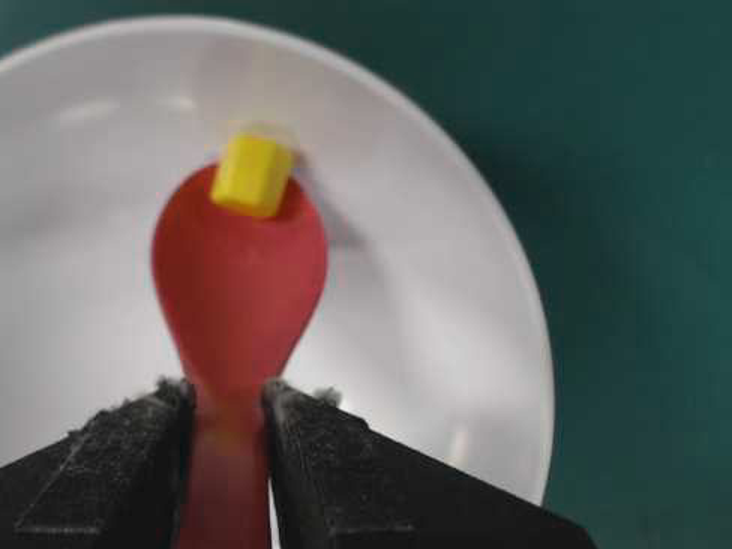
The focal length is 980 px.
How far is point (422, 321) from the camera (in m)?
0.23
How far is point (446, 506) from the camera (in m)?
0.09
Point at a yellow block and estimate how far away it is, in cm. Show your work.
Pixel: (254, 168)
Edges: (239, 212), (264, 138)
Apparent size = √((264 − 239)² + (212 − 138)²) = 78 px
Physical size ≈ 1.7 cm
Depth = focal length × physical size ÷ apparent size = 980 × 1.7 ÷ 78 = 21.4 cm
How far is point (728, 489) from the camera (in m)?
0.25
